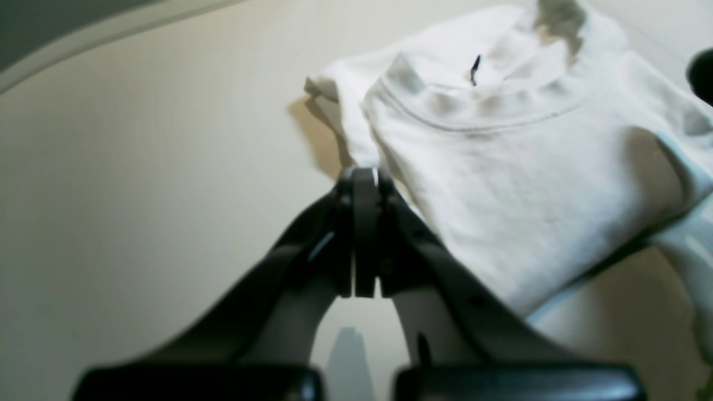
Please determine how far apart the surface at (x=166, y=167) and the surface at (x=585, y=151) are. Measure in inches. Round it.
14 inches
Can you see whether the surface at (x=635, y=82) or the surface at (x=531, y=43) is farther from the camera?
the surface at (x=531, y=43)
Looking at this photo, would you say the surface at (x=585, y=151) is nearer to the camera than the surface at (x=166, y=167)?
yes
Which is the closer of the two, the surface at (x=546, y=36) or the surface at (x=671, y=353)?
the surface at (x=671, y=353)
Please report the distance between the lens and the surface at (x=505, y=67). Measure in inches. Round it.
11 inches
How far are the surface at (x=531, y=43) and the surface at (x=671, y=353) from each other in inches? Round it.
11 inches
